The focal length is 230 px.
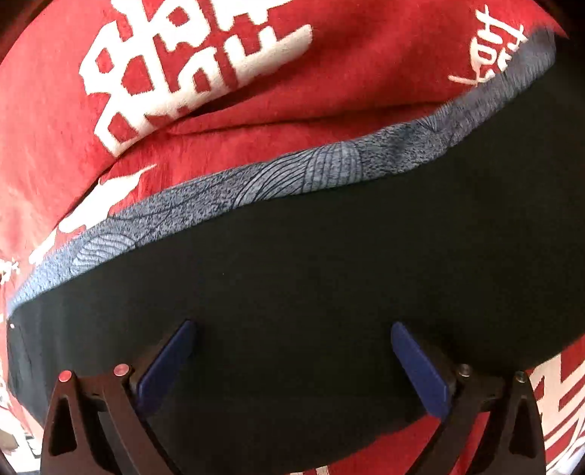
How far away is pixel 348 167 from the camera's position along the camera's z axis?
141 mm

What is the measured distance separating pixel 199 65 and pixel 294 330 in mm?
165

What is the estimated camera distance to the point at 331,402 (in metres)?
0.09

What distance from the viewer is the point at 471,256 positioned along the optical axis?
0.12 metres

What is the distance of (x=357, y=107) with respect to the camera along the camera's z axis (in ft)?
0.48

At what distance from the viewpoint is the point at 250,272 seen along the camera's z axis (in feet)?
0.41

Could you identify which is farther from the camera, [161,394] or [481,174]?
[481,174]

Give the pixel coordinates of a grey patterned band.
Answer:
(320, 169)

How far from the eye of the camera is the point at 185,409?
9.1 cm

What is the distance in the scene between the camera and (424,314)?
0.11 m

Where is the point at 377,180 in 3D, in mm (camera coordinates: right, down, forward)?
(55, -38, 143)

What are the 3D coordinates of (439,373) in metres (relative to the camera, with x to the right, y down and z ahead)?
(0.052, 0.047, 0.060)

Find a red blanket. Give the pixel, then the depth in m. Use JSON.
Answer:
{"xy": [252, 120], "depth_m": 0.149}

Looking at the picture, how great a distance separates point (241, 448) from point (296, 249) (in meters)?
0.12

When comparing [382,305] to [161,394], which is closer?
[161,394]

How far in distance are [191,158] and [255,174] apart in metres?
0.06

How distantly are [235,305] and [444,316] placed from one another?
4.56 inches

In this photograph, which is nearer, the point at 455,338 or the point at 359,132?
the point at 455,338

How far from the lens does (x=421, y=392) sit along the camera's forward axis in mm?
65
